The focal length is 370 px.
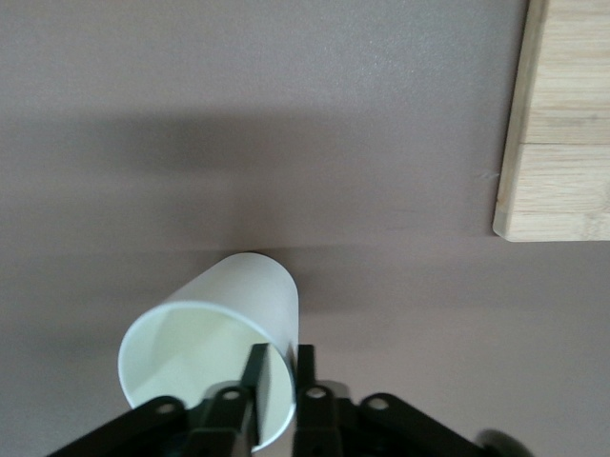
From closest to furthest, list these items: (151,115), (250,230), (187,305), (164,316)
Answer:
(187,305)
(164,316)
(151,115)
(250,230)

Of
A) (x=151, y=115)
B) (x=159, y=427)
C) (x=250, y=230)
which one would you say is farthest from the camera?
(x=250, y=230)

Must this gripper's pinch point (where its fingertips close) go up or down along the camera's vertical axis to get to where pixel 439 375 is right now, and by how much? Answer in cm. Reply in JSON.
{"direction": "down", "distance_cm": 4.1}

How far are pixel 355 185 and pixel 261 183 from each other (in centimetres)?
5.3

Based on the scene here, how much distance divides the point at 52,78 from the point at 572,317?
13.27 inches

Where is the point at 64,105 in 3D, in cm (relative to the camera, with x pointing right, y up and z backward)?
(-12.6, 6.5, -18.9)

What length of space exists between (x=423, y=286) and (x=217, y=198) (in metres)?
0.136

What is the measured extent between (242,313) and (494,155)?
0.532 ft

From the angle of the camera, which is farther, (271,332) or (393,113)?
(393,113)

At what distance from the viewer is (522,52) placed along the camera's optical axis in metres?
0.184

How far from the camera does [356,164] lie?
20.4 cm

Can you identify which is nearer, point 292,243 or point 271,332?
point 271,332

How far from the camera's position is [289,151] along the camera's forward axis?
0.201 m

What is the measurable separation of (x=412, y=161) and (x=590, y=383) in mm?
213

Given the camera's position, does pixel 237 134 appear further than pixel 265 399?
Yes

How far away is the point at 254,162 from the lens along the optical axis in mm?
202

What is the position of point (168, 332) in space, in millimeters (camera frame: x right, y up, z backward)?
(-64, -48, -170)

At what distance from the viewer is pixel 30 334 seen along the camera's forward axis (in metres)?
0.234

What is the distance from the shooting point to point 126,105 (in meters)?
0.190

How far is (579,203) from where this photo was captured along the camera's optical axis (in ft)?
0.656

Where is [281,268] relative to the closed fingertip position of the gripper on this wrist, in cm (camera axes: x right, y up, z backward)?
(-0.4, 3.7, -5.2)

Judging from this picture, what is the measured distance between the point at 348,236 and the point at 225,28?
0.418ft

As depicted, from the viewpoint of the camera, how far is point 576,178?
0.640 feet

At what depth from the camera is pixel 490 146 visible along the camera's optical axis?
0.202 metres

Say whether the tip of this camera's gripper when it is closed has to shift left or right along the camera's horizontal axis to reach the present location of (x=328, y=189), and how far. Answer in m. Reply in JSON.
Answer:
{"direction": "right", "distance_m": 0.023}

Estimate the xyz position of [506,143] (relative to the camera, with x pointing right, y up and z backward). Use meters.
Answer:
(0.109, 0.048, -0.200)

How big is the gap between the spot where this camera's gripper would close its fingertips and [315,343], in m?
0.081
